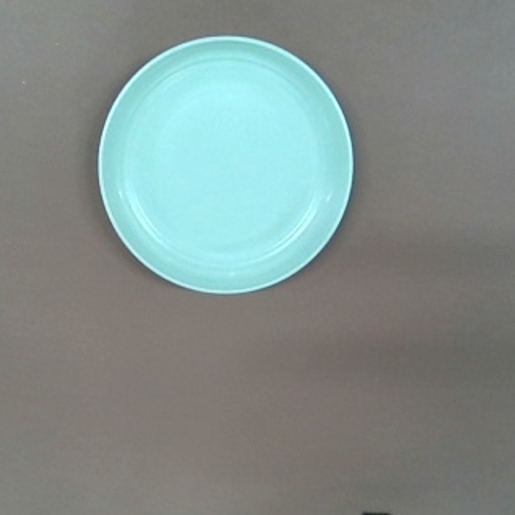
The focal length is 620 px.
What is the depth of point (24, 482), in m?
0.60
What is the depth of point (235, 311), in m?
0.55
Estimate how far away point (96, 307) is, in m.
0.54
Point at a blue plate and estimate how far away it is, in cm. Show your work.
Position in the image: (226, 146)
Edge pixels: (225, 37), (225, 293)
Span in pixels = 293 - 37 = 256 px
Actual span ≈ 19.8 cm
Depth = focal length * actual span / span in pixels = 620 * 19.8 / 256 = 48.0 cm
